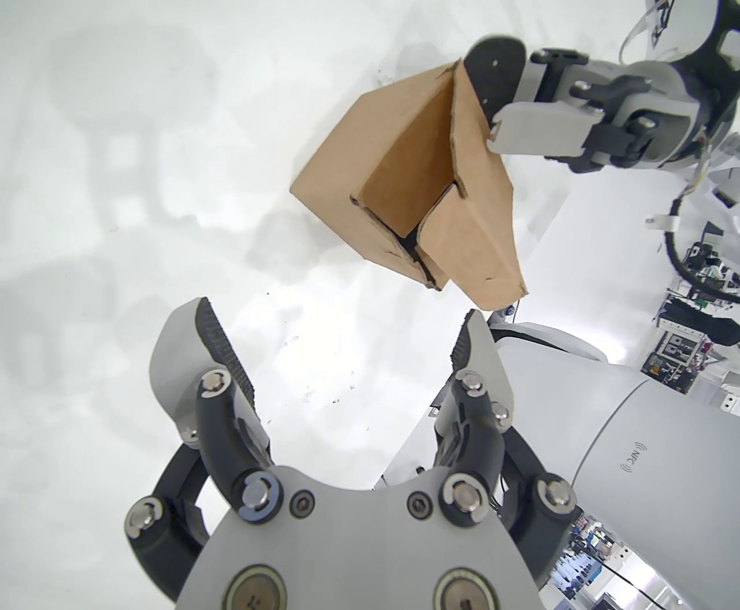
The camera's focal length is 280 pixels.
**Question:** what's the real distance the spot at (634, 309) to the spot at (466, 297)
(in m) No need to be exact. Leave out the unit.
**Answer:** 5.27

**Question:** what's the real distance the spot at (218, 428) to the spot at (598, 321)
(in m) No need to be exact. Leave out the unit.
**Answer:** 4.22

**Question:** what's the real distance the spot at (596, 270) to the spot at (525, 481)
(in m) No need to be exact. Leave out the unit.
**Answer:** 3.34

